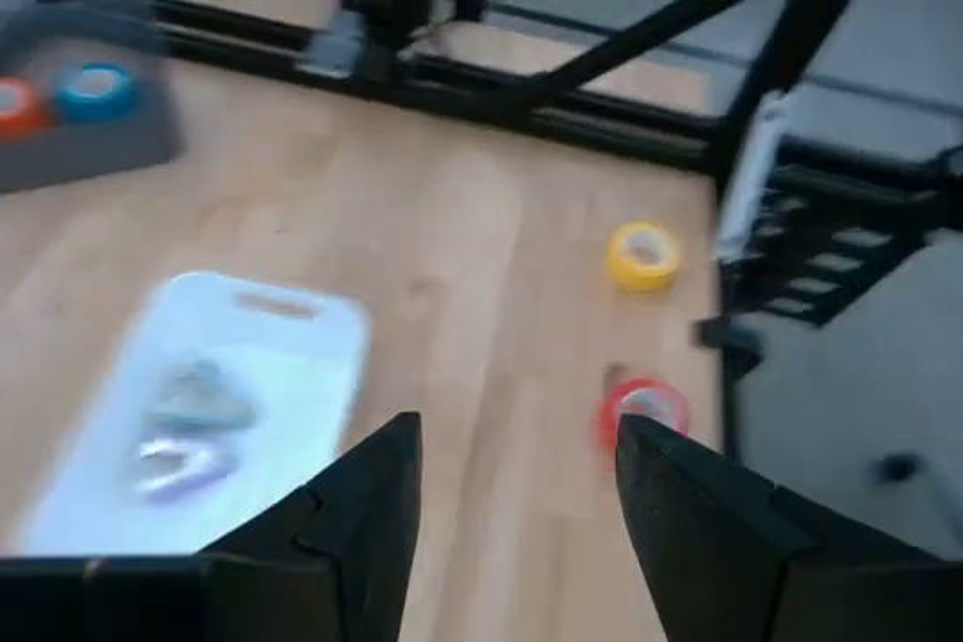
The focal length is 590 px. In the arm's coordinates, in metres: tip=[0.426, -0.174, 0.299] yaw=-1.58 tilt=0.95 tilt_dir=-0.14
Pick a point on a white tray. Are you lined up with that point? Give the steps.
White tray: at (283, 335)
Going straight down, the gripper lands at: (396, 630)
Error right in the image ≈ -0.096 m
Error up in the image ≈ 0.188 m
Image right, in the arm's axes = (cos(yaw), sin(yaw)) = (cos(-1.58), sin(-1.58)) = (-0.009, -1.000)
Image up, in the arm's axes = (-sin(yaw), cos(yaw)) = (1.000, -0.009)
Move = error right · image right + error up · image up = -0.096 · (-0.009, -1.000) + 0.188 · (1.000, -0.009) = (0.189, 0.094) m
Goal = tip + move = (0.426, -0.174) + (0.189, 0.094) = (0.615, -0.080) m
Length of the move = √(0.189² + 0.094²) = 0.211 m
Lined up (within 0.02 m)? 0.211 ≥ 0.02, so no
